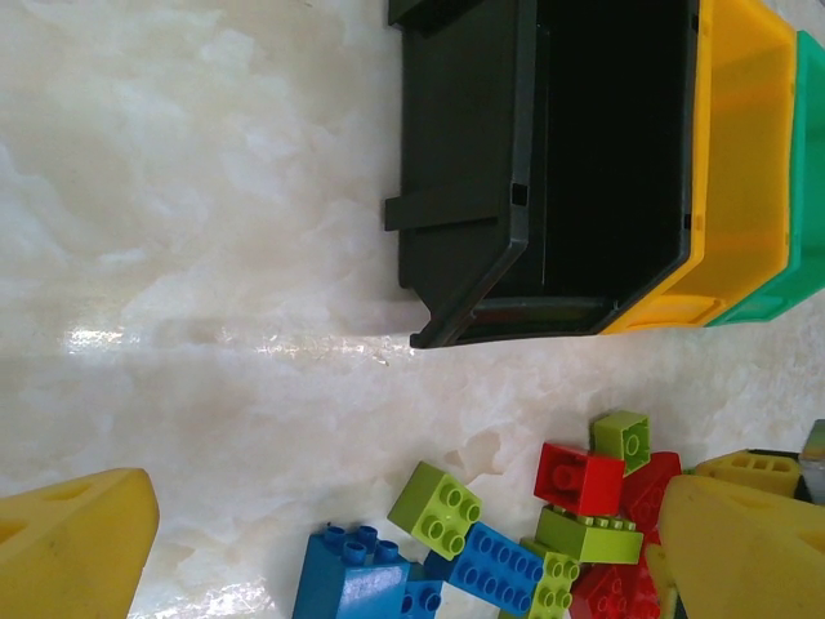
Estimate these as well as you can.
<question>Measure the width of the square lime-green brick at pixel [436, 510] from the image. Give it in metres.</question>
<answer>roughly 0.037 m</answer>
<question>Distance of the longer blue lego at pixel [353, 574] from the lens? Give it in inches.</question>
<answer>Roughly 7.5 in from the viewpoint.</answer>
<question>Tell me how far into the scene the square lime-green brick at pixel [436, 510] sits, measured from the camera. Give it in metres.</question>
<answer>The camera is 0.229 m from the square lime-green brick at pixel [436, 510].</answer>
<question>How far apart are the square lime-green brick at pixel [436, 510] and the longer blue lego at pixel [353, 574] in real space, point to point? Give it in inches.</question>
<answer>Approximately 2.1 in.</answer>
